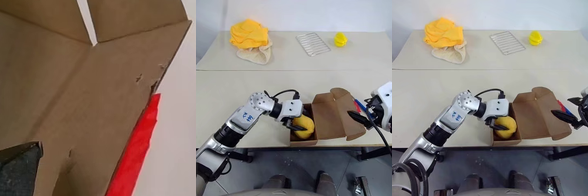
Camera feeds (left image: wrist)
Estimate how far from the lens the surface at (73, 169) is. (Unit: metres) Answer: 0.102
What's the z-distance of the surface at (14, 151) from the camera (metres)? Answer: 0.091
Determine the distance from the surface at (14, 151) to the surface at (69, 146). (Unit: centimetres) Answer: 3.7
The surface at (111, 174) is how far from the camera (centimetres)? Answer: 9.0
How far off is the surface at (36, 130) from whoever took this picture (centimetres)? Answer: 15.9
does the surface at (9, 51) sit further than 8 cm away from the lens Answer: yes
